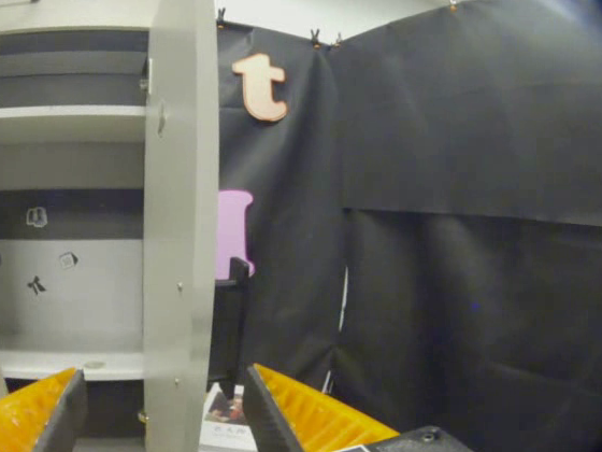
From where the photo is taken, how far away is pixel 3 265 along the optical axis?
1.844 feet

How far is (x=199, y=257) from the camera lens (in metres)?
0.21

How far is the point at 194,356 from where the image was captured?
21.7 centimetres

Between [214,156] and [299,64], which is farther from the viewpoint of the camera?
[299,64]

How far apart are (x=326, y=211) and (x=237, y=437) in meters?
0.86

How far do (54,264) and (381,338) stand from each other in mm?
1046

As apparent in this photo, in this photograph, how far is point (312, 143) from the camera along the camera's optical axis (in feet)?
4.00

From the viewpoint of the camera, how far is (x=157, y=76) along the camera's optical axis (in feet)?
1.09

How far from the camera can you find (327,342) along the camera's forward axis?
1.29 metres

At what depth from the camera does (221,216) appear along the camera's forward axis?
1024 millimetres

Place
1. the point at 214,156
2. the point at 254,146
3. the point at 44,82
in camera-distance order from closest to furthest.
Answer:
the point at 214,156, the point at 44,82, the point at 254,146

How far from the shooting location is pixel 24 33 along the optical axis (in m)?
0.31

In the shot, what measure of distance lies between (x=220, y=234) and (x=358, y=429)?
3.177ft

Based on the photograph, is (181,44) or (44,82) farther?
(44,82)

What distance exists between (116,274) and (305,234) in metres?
0.67

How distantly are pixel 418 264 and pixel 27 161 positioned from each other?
1.11m

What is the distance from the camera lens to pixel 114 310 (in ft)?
2.33

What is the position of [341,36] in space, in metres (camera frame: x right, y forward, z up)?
(0.262, 1.285, 0.893)

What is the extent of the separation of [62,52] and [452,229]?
3.400ft

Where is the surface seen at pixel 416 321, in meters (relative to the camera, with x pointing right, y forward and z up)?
(0.391, 1.029, -0.319)

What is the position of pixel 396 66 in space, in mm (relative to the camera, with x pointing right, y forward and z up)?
(377, 1036, 586)

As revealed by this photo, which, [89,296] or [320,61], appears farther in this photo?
[320,61]

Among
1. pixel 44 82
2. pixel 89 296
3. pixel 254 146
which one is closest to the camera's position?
pixel 44 82
